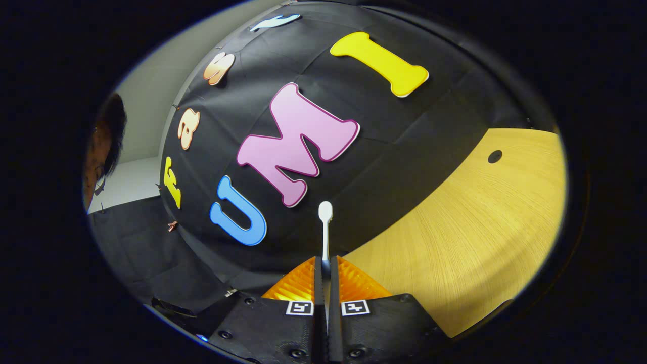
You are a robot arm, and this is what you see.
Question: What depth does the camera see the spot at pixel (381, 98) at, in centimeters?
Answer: 35.7

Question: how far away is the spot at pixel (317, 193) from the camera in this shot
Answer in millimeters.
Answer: 514

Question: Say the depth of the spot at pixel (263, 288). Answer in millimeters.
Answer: 680

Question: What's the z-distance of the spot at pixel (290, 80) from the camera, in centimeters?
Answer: 39.1

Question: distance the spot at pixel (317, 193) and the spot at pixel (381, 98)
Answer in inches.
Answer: 14.8

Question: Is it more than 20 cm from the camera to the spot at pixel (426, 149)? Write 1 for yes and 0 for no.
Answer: 1

